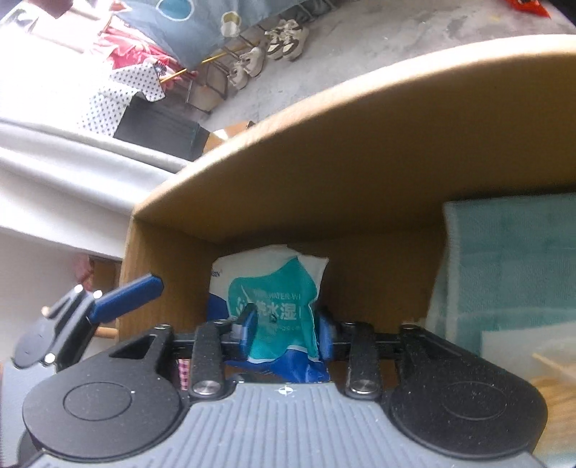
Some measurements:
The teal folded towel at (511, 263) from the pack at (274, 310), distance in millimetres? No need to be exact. From the teal folded towel at (511, 263) to the pack at (274, 310) it is 136 mm.
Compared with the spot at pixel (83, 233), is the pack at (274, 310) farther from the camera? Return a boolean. False
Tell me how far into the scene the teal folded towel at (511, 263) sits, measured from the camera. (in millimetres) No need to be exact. The teal folded towel at (511, 263) is at a depth of 87 mm.
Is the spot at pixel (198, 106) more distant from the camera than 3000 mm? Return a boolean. False
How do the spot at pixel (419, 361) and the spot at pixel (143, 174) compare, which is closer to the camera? Weighing the spot at pixel (419, 361) against the spot at pixel (143, 174) for camera distance, the nearer is the spot at pixel (419, 361).
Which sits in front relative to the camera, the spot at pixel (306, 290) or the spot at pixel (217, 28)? Between the spot at pixel (306, 290) and the spot at pixel (217, 28), the one closer to the camera is the spot at pixel (306, 290).
